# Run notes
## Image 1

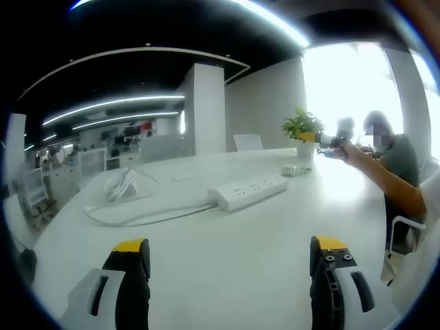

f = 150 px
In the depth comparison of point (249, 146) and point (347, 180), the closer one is point (347, 180).
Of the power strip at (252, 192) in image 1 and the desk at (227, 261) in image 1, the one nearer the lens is the desk.
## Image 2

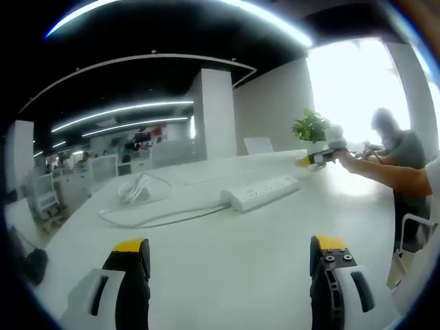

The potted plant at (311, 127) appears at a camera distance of 2.7ft.
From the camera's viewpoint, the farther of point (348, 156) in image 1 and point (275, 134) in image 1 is point (275, 134) in image 1.
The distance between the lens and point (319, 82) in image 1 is 5.0ft.
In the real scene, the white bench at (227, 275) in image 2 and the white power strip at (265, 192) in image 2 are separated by 0.6ft, point to point.
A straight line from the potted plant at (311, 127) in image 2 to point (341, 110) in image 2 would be 4.1ft long.
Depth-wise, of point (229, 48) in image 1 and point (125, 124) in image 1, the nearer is point (229, 48) in image 1.
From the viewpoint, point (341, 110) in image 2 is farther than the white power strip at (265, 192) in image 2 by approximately 3.6ft.
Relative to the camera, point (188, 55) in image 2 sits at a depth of 6.8ft.
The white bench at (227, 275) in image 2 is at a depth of 0.4ft.
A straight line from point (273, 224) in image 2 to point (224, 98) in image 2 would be 10.3ft long.
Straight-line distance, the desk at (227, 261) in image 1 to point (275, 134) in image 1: 8.5ft.
